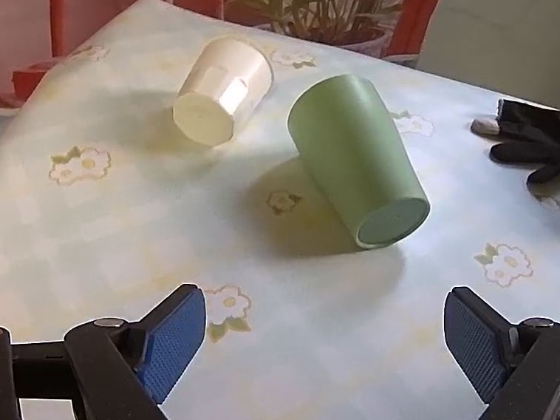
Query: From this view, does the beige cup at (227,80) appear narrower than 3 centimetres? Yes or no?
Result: no
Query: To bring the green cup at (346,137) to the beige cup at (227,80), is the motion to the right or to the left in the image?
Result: left
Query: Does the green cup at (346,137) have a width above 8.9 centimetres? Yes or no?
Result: no
